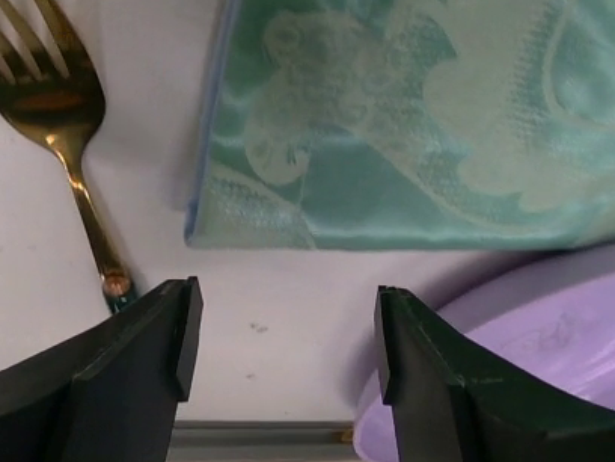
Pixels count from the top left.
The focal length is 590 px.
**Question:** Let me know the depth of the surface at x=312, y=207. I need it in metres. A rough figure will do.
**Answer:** 0.17 m

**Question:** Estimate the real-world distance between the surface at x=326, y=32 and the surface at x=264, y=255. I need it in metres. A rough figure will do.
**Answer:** 0.09 m

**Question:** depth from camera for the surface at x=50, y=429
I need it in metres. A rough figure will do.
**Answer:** 0.07 m

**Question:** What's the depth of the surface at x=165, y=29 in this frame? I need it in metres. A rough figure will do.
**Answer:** 0.12 m

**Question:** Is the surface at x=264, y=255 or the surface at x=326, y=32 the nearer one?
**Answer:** the surface at x=326, y=32

